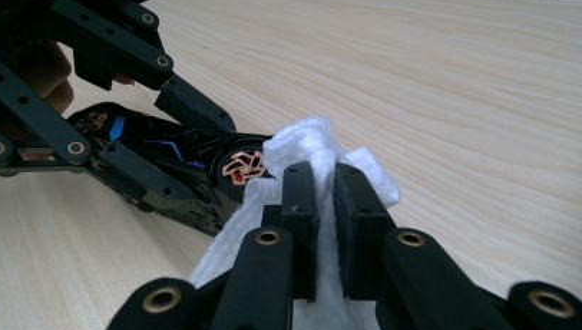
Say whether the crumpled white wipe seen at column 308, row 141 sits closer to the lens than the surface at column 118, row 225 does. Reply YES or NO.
YES

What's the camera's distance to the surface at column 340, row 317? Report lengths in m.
0.077 meters

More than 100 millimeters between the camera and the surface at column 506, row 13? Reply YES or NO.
YES

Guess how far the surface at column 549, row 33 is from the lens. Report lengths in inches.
10.3 inches

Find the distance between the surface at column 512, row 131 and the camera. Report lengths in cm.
19.4 centimeters

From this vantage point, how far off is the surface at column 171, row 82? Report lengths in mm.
144 millimeters

